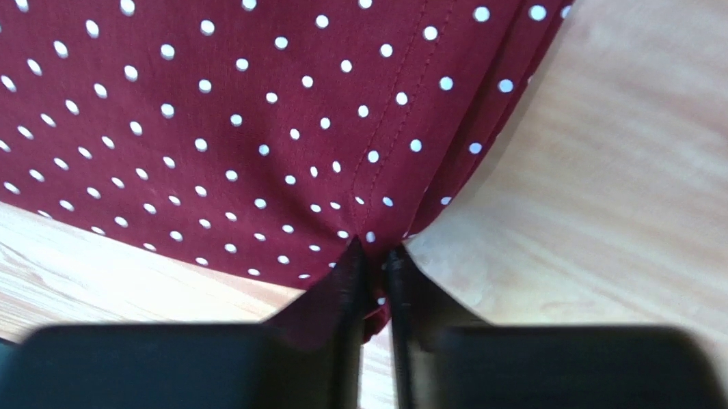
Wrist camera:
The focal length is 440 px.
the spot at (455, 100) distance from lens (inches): 4.5
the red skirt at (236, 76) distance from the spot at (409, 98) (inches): 2.0
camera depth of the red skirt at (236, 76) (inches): 4.9
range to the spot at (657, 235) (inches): 5.0
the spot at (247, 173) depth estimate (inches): 5.6
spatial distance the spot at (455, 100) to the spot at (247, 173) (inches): 2.8
